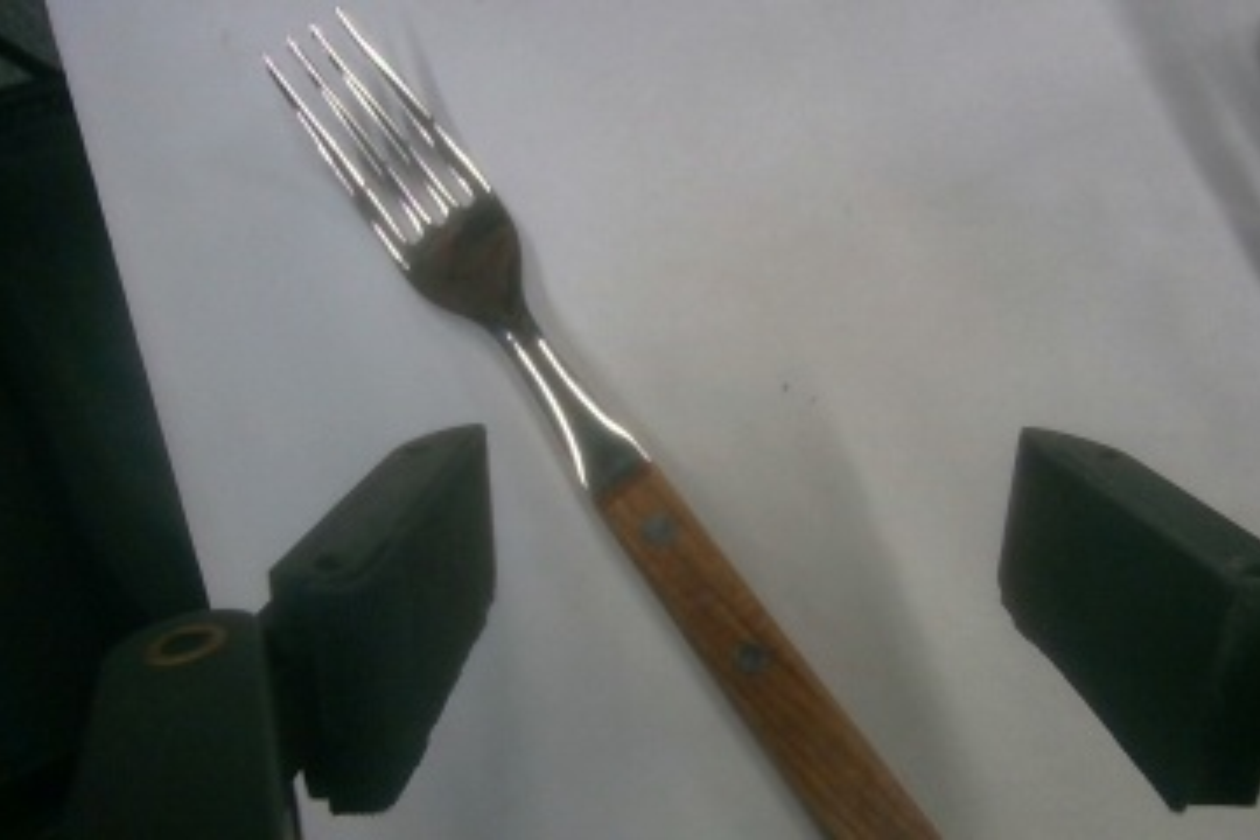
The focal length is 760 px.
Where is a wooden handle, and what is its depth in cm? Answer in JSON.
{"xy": [855, 799], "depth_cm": 12.5}
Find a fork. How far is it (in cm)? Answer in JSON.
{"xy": [418, 187], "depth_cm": 15.5}
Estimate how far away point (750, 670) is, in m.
0.128
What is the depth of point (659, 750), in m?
0.138
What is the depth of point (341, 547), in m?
0.069
